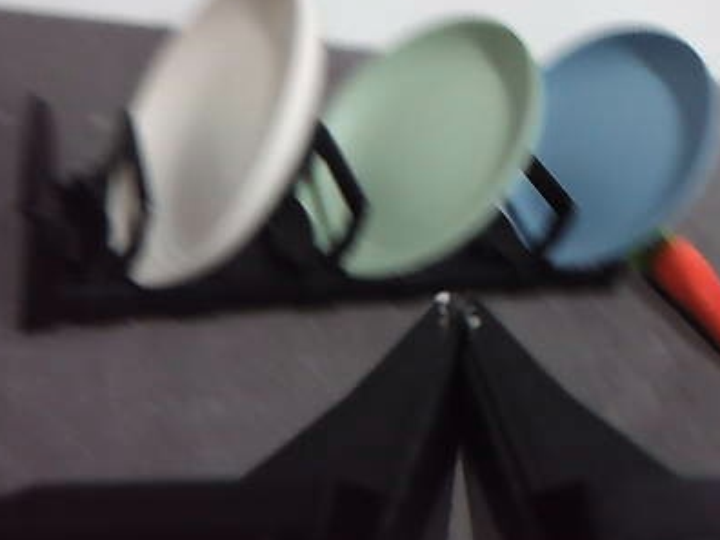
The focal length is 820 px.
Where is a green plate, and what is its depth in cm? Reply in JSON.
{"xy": [430, 142], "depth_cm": 56.9}
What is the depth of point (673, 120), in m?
0.594
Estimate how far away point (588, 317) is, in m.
0.587
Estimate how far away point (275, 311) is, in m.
0.500
